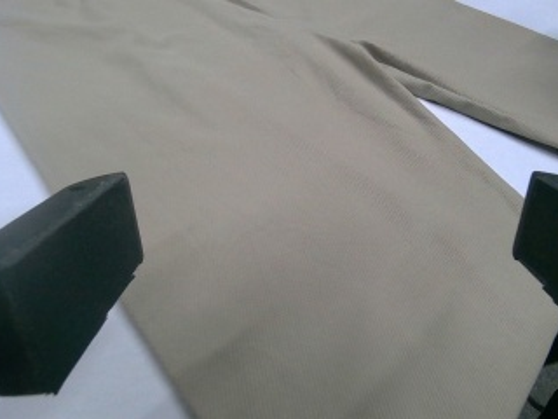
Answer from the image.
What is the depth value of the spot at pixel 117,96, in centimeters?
approx. 20.1 cm

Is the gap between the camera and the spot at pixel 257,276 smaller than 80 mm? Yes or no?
no

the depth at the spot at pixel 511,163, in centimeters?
approx. 19.2 cm

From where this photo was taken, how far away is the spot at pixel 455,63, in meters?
approx. 0.254 m

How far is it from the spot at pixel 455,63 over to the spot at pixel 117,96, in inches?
approx. 8.5 in

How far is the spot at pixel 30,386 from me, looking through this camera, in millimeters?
approx. 59 mm

